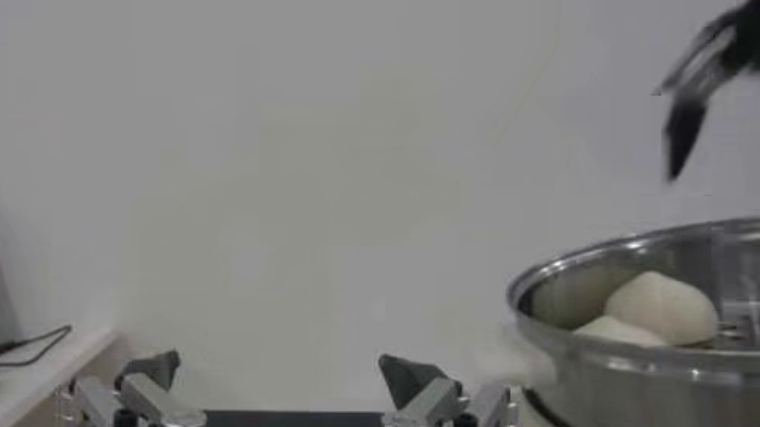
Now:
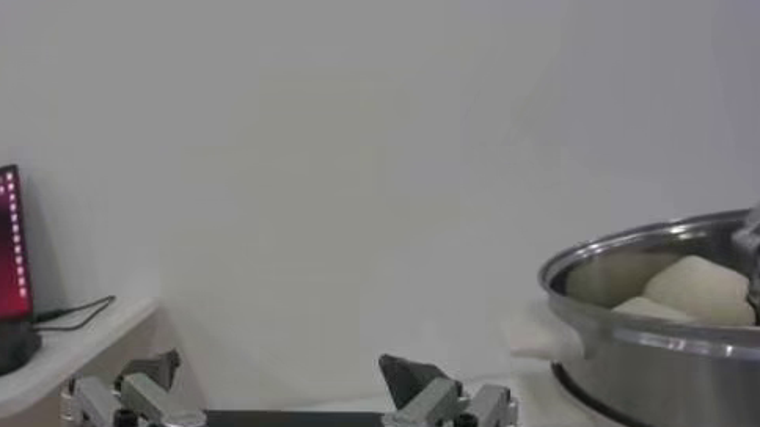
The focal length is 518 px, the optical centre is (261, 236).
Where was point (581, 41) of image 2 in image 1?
[533, 60]
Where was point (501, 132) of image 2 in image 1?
[460, 150]
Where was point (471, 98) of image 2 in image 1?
[430, 116]
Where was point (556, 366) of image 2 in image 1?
[528, 391]
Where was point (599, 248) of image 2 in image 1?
[562, 266]
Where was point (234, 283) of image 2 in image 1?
[197, 308]
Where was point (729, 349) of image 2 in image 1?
[695, 373]
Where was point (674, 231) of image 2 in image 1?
[633, 246]
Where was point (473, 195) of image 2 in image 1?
[435, 213]
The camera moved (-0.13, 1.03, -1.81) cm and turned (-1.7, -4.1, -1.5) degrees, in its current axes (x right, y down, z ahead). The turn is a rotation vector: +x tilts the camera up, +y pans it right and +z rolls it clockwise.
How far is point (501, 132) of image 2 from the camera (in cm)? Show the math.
Same point in image 1: (460, 150)
Lens distortion: small
With the camera's turn undone = (460, 150) rotated by (1.7, 4.1, 1.5) degrees = (508, 137)
Shift in x = 508 - 501 = 7 px, too small to triangulate
Estimated depth ≈ 65.8 cm
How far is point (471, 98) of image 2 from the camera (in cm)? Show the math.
Same point in image 1: (430, 116)
Lens distortion: small
With the camera's turn undone = (430, 116) rotated by (1.7, 4.1, 1.5) degrees = (477, 101)
Shift in x = 477 - 471 = 6 px, too small to triangulate
Estimated depth ≈ 66.0 cm
